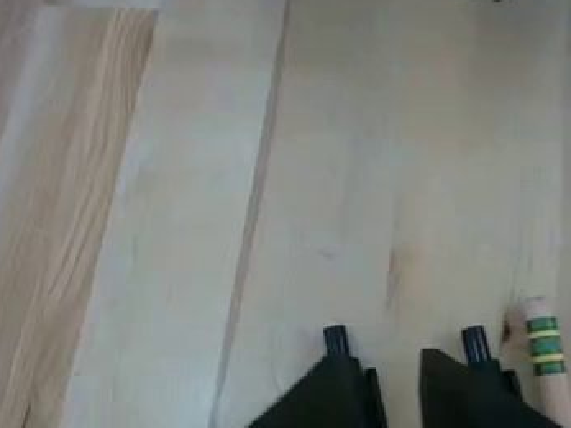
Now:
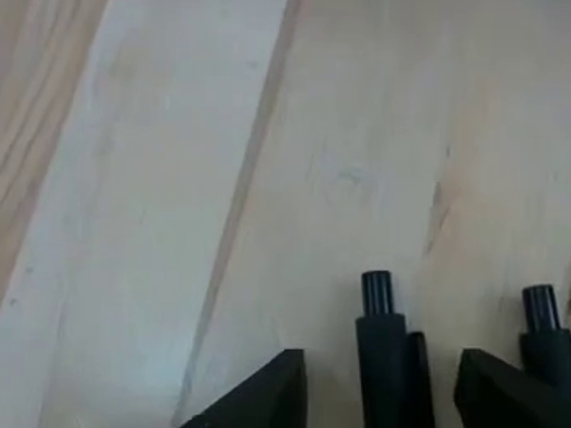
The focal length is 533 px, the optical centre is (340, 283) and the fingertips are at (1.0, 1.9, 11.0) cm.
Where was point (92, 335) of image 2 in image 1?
[138, 395]
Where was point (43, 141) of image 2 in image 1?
[90, 246]
